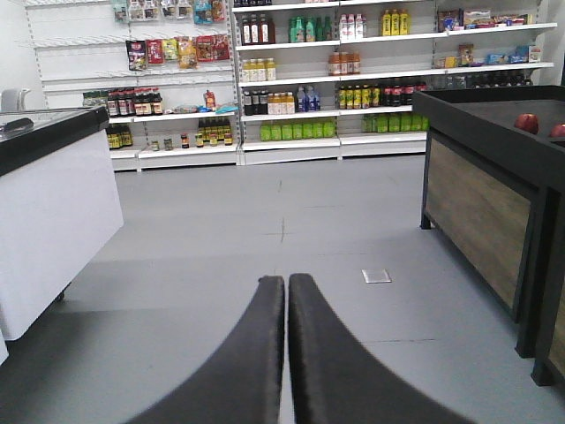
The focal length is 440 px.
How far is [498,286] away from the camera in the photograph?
160.5cm

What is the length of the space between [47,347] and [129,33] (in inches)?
124.54

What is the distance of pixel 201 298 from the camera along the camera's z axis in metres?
1.934

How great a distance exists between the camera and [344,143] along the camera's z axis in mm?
3935

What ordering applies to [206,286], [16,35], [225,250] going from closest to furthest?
[206,286] < [225,250] < [16,35]

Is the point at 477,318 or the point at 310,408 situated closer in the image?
the point at 310,408

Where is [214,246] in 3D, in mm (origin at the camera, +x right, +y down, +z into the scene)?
(-368, 267, 2418)

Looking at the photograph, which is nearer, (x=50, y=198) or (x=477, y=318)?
(x=50, y=198)

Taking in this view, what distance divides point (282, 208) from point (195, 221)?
57.4 cm

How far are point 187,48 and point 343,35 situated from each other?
141.4 cm

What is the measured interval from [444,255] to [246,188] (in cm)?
165.0

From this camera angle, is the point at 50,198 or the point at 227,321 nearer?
the point at 50,198

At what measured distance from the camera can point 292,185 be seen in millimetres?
3367

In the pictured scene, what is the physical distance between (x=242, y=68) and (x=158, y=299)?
2.483 m

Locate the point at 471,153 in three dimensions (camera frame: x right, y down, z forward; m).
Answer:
(0.757, -0.180, 1.739)

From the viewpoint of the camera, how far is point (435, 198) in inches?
87.41

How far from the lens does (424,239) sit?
2.334 metres

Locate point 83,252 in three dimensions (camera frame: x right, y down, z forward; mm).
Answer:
(-704, 191, 1572)

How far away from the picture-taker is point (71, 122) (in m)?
1.512

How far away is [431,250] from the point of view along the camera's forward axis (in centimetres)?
222.3

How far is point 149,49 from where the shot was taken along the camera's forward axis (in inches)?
158.49

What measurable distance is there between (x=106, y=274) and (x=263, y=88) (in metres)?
2.440

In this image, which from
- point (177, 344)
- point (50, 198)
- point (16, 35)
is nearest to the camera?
point (50, 198)
